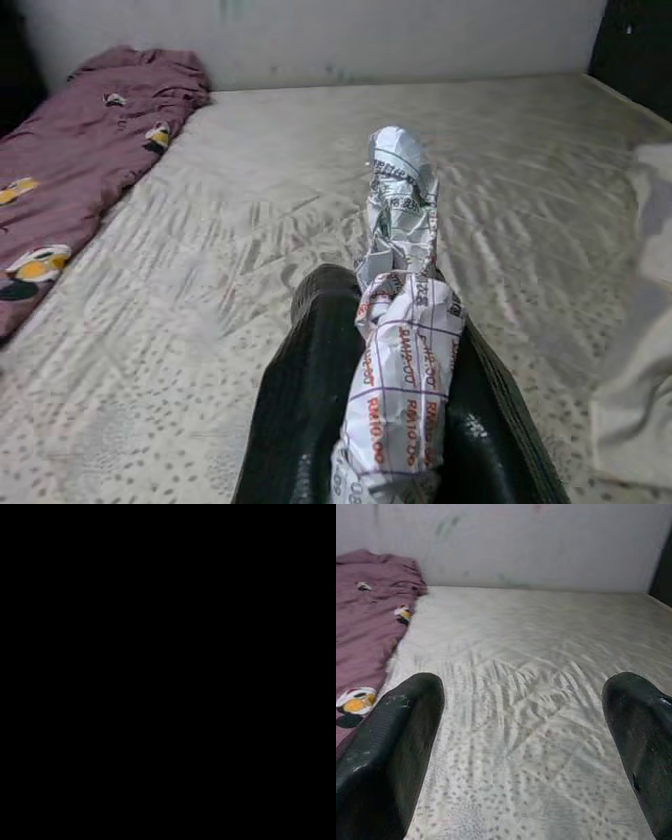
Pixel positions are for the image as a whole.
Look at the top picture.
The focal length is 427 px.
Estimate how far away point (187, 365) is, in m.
0.53
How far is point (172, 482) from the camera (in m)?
0.42
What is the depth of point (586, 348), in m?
0.52
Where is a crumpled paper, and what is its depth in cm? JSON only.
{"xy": [399, 356], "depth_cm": 5.9}
